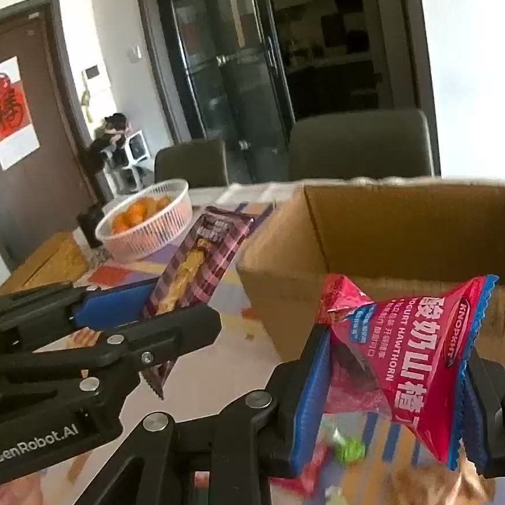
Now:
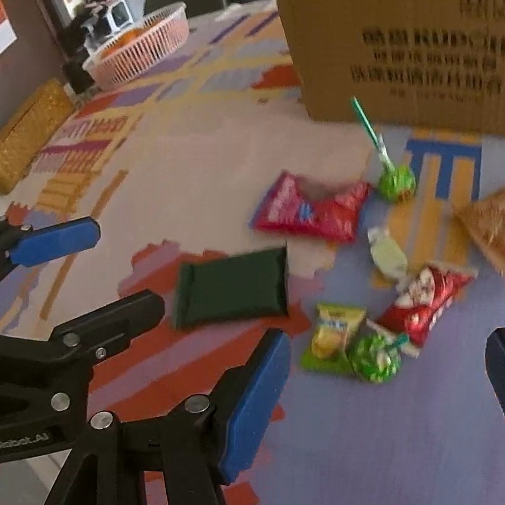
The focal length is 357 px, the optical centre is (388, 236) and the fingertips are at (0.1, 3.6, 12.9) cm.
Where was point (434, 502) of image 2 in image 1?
out of view
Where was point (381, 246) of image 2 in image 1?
[334, 502]
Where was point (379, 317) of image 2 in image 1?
out of view
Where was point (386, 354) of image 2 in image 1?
out of view
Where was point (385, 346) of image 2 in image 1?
out of view
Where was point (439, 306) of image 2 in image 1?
out of view
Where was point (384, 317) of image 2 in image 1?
out of view
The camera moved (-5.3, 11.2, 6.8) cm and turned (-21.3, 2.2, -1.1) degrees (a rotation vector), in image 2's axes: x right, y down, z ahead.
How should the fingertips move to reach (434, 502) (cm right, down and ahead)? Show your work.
Same point in image 1: out of view, so can't triangulate
Depth: about 14.0 cm
Right of the camera: about 2.3 cm
Down from the camera: about 13.2 cm
From the fingertips = (right, down, depth) - fingertips = (2.3, 13.2, 14.0) - (0.1, 3.6, 12.9) = (2.2, 9.6, 1.1) cm
Between the fingers? no
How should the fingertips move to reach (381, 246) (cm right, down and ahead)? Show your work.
Same point in image 1: (334, 502)
Lens distortion: too large to triangulate
Depth: about 21.8 cm
Right of the camera = (x - centre x) * depth / focal length = (381 - 388) * 21.8 / 357 = -0.4 cm
Down from the camera = (y - centre y) * depth / focal length = (246 - 236) * 21.8 / 357 = 0.6 cm
From the fingertips = (right, down, depth) - fingertips = (-0.4, 0.6, 21.8) - (0.1, 3.6, 12.9) = (-0.5, -3.0, 8.9) cm
Between the fingers? no
